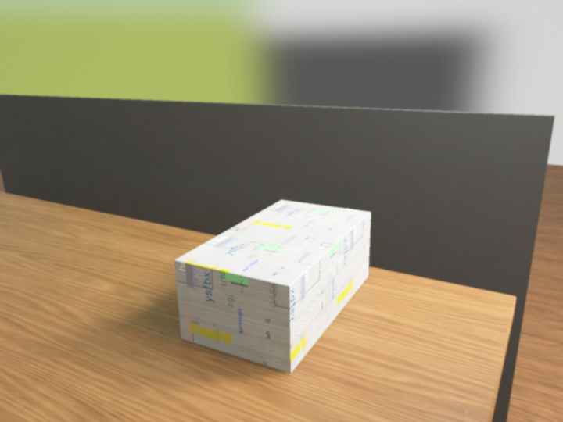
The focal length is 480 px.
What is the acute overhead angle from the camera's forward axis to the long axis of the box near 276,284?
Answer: roughly 28°
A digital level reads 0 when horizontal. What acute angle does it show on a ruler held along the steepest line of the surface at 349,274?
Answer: roughly 90°
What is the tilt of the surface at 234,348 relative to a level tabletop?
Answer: roughly 90°
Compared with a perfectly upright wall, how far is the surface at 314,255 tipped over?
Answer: roughly 90°
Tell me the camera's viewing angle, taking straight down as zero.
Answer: roughly 72°
